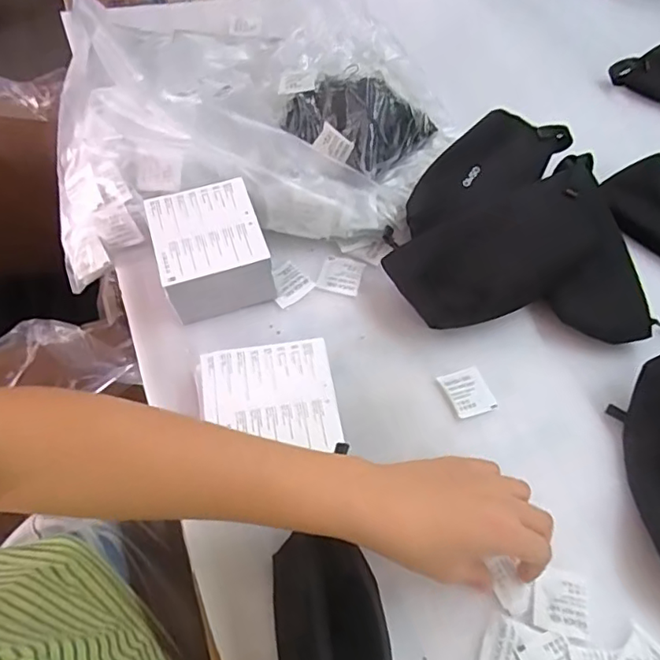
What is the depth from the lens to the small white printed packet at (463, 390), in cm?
46.9
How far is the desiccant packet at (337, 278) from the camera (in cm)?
53.2
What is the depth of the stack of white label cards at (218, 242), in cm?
50.6
